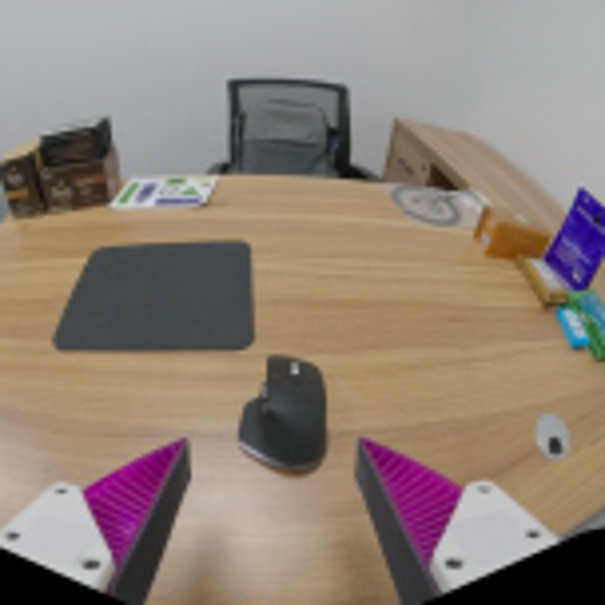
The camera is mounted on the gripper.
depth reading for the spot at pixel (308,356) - 38.6 centimeters
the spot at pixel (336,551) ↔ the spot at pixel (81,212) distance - 68.9 centimeters
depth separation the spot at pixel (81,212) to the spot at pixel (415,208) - 11.2 centimeters
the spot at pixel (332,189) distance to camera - 70.1 centimeters
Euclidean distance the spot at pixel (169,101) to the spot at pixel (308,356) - 166.6 centimeters
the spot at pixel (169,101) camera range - 145.8 centimeters
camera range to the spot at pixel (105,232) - 52.5 centimeters
